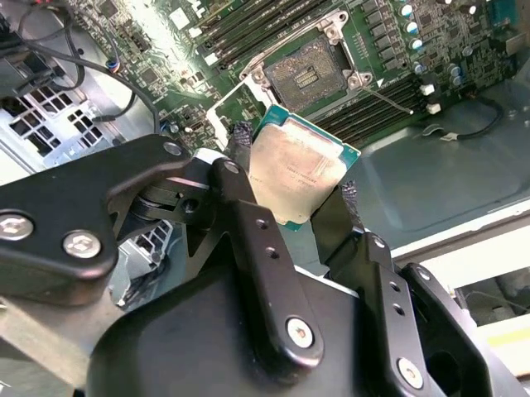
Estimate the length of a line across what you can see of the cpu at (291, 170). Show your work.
Real span ≈ 4.2 cm
Endpoints: (251, 146), (330, 193)
Span in the image = √((330 - 251)² + (193 - 146)²) = 92 px
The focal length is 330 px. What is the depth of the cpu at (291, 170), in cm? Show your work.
Distance = focal length × real span / span in the image = 330 × 4.2 / 92 = 15.1 cm
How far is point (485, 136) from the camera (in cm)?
25.6
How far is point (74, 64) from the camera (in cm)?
30.3
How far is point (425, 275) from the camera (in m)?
0.114
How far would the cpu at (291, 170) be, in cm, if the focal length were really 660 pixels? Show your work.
Distance = focal length × real span / span in the image = 660 × 4.2 / 92 = 30.1 cm
